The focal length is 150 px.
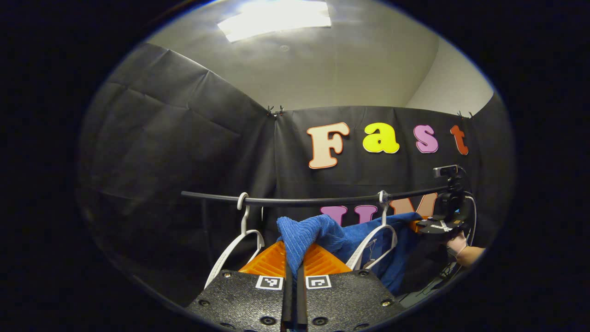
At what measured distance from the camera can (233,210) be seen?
59.3cm

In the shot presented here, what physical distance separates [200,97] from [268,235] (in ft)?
2.824

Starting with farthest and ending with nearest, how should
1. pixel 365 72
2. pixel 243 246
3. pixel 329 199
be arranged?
pixel 365 72
pixel 243 246
pixel 329 199

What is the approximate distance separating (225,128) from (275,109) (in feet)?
1.890

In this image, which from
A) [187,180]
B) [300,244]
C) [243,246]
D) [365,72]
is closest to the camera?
[300,244]

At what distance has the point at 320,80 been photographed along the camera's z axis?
162.2 cm

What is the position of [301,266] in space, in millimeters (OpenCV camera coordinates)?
(5, 81, 85)

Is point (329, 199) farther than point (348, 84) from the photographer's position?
No

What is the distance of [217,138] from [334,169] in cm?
59.1

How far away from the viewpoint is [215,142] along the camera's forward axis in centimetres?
53.4

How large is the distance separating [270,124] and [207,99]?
0.514 meters

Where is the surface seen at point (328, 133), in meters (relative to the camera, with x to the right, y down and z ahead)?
(0.201, -0.233, 0.826)

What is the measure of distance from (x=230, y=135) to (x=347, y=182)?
627 mm

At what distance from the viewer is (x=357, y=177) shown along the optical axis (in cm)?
70.3

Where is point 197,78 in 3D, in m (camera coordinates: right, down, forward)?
(-0.418, -0.439, 0.414)

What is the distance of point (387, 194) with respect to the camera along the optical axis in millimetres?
262

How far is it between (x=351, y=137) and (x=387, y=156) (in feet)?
0.781

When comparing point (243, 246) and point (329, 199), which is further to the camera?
point (243, 246)

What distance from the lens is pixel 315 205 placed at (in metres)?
0.248

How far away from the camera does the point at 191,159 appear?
1.402 ft

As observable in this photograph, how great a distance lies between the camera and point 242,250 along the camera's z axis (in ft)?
1.867

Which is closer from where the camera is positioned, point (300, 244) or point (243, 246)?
point (300, 244)

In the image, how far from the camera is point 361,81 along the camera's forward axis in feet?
4.930
